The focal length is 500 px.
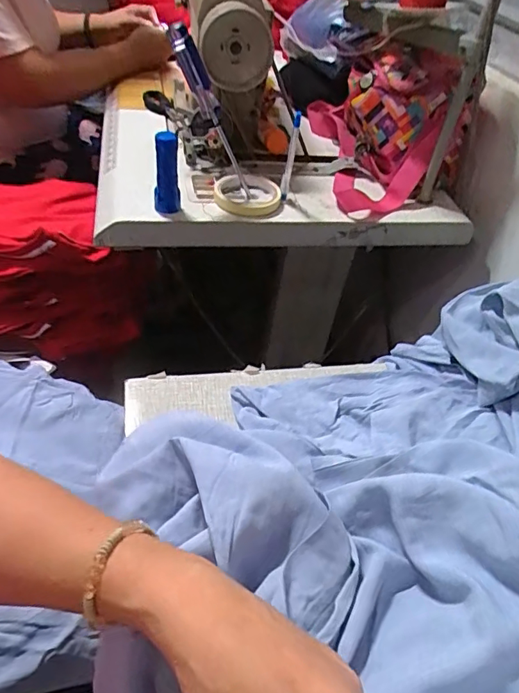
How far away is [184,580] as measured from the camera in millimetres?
233

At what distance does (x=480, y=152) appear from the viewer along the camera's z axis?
2.493 feet

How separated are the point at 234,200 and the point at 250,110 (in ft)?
0.722

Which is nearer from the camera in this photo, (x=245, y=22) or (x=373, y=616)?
(x=373, y=616)

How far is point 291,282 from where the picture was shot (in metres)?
0.881

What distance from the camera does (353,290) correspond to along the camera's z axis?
110.5 centimetres

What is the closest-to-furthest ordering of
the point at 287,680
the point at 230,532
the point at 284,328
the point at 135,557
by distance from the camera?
the point at 287,680 → the point at 135,557 → the point at 230,532 → the point at 284,328

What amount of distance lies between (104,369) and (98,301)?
4.56 inches

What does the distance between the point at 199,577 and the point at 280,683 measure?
5.8 centimetres

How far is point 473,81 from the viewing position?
2.131 ft

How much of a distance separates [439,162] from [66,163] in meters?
0.685

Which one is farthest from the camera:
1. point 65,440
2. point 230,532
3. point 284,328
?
point 284,328

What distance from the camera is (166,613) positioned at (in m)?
0.222

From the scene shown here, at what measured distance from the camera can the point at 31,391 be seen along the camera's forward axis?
58.8 centimetres

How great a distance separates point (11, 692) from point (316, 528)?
13.08 inches

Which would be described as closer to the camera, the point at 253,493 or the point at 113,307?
the point at 253,493

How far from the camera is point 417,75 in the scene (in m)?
0.671

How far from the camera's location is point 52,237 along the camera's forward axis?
0.666 m

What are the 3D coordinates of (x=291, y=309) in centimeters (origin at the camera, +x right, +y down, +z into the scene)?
(6.1, -6.9, 93.4)

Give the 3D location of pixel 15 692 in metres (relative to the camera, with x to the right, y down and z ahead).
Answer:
(-0.213, 0.302, 0.434)

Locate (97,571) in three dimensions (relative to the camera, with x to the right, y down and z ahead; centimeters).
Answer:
(-7.8, 10.8, 23.8)

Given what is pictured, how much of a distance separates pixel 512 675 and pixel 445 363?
0.276 metres

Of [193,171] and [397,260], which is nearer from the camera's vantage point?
[193,171]
